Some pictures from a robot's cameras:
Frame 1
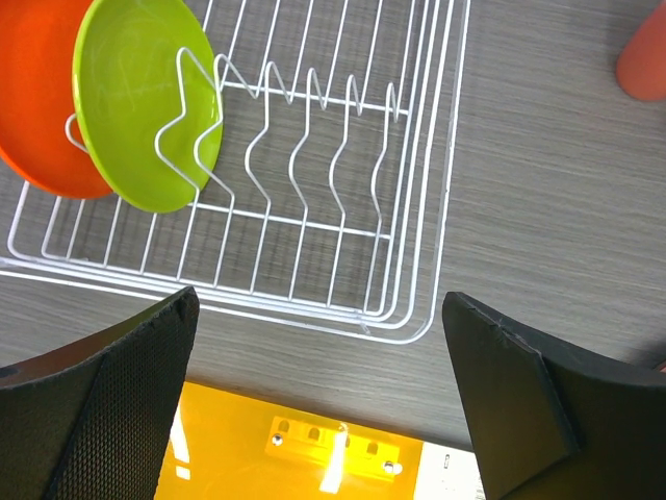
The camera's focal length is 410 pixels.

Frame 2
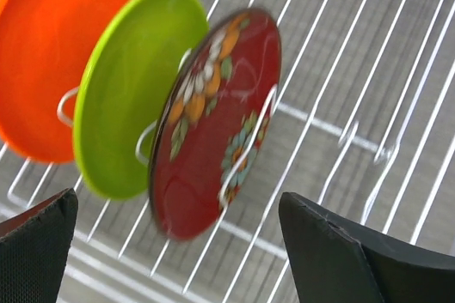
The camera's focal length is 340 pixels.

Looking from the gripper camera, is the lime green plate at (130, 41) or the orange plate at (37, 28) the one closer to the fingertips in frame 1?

The lime green plate

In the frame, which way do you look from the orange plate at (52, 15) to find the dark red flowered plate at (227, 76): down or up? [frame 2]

Down

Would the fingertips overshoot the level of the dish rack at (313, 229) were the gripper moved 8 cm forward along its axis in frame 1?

No

